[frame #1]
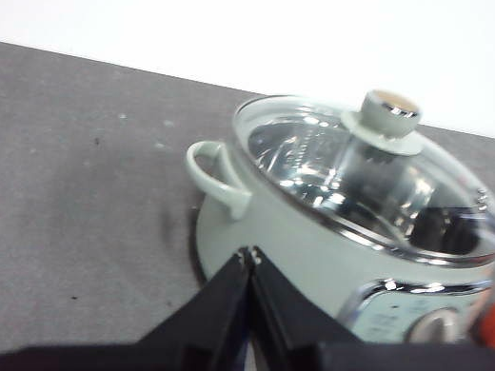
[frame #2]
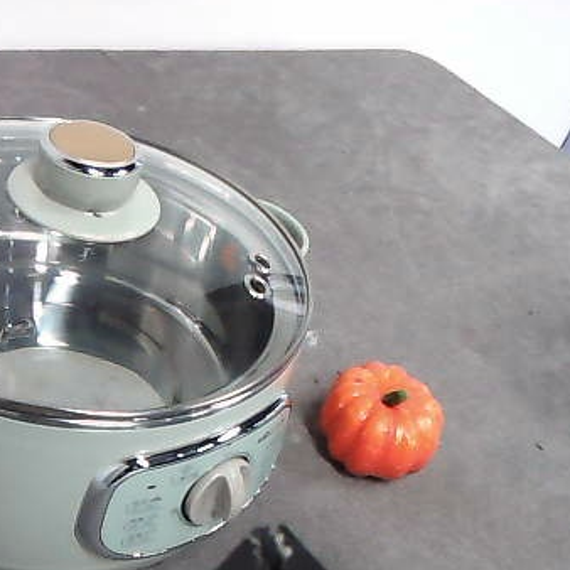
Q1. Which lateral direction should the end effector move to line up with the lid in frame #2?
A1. Left

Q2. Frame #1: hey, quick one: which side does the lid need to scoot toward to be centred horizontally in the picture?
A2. Left

